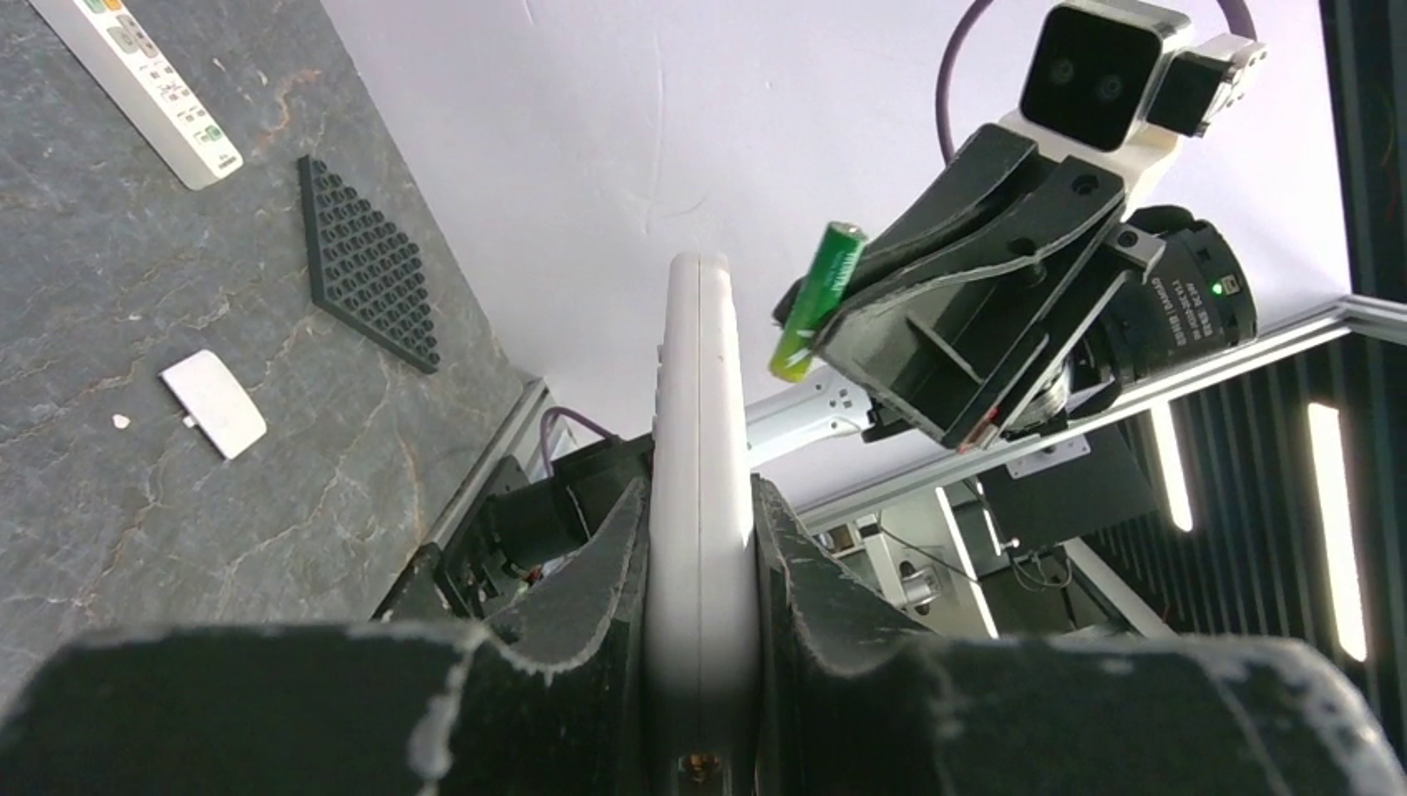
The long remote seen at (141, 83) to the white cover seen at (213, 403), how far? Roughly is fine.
Approx. 168 mm.
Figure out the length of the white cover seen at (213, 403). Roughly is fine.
Approx. 50 mm.
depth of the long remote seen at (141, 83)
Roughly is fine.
Approx. 354 mm.
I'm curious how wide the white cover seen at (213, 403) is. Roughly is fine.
Approx. 34 mm.
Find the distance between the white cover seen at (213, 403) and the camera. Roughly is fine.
Approx. 337 mm.
